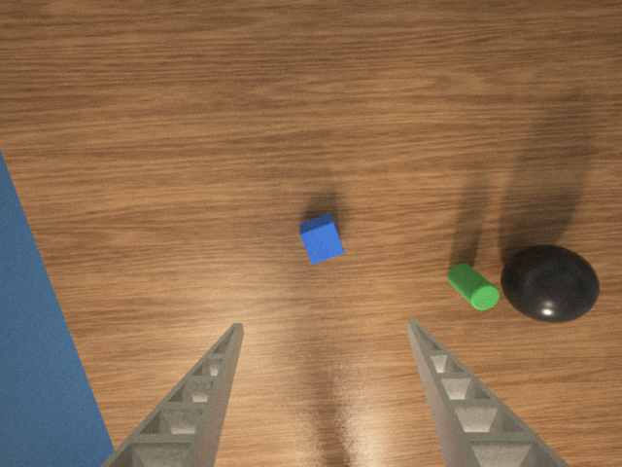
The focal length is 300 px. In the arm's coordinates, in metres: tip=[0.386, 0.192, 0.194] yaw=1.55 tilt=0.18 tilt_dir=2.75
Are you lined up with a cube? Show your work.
Cube: pixel (321, 238)
Going straight down, the gripper lands at: (312, 235)
Error right in the image ≈ 0.007 m
Error up in the image ≈ -0.003 m
Image right, in the arm's axes = (cos(yaw), sin(yaw)) = (cos(1.55), sin(1.55)) = (0.021, 1.000)
Image up, in the arm's axes = (-sin(yaw), cos(yaw)) = (-1.000, 0.021)
Move = error right × image right + error up × image up = 0.007 × (0.021, 1.000) + (-0.003) × (-1.000, 0.021) = (0.003, 0.007) m
New position = tip + move = (0.386, 0.192) + (0.003, 0.007) = (0.389, 0.199) m
Length of the move = √(0.003² + 0.007²) = 0.008 m
Lined up (within 0.02 m)? 0.008 < 0.02, so yes
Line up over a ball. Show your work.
Ball: pixel (550, 283)
Going straight down, the gripper lands at: (312, 235)
Error right in the image ≈ 0.181 m
Error up in the image ≈ -0.039 m
Image right, in the arm's axes = (cos(yaw), sin(yaw)) = (cos(1.55), sin(1.55)) = (0.021, 1.000)
Image up, in the arm's axes = (-sin(yaw), cos(yaw)) = (-1.000, 0.021)
Move = error right × image right + error up × image up = 0.181 × (0.021, 1.000) + (-0.039) × (-1.000, 0.021) = (0.043, 0.180) m
New position = tip + move = (0.386, 0.192) + (0.043, 0.180) = (0.429, 0.372) m
Length of the move = √(0.043² + 0.180²) = 0.185 m
Lined up already (within 0.02 m)? 0.185 ≥ 0.02, so no
